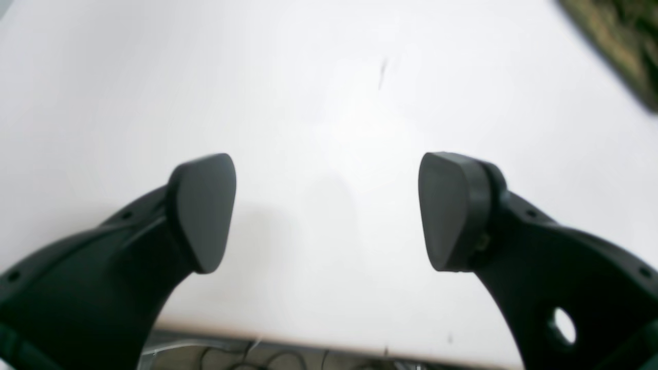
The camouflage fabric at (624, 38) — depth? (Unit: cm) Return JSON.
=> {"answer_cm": 22.0}
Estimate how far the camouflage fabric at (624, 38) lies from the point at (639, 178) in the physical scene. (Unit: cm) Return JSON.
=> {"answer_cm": 12.6}
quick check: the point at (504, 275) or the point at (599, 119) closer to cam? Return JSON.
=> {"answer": "point at (504, 275)"}
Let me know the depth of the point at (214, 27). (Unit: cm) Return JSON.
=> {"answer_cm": 25.5}
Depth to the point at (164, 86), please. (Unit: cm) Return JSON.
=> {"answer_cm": 23.3}
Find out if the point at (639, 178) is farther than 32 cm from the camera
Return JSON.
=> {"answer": false}
